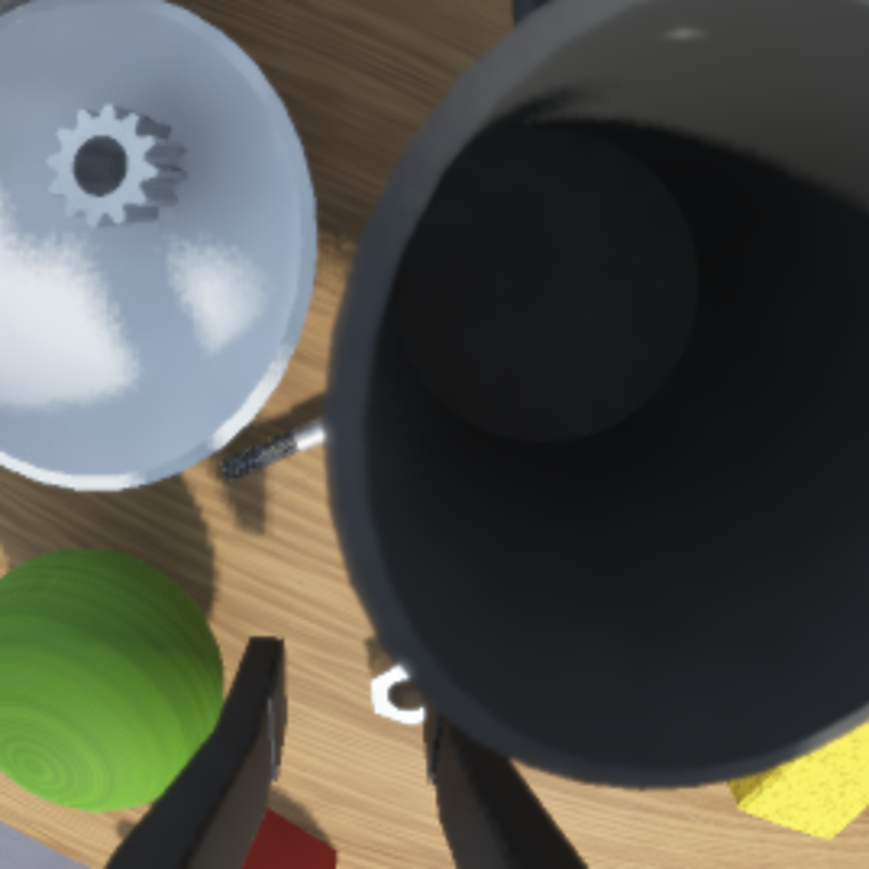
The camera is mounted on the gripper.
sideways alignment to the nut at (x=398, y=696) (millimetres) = right 11
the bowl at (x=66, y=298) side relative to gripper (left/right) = left
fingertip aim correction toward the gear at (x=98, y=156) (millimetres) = left 57 and up 111
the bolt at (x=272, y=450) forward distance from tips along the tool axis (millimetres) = 32
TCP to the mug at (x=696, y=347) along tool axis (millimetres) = 24
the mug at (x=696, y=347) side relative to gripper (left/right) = right
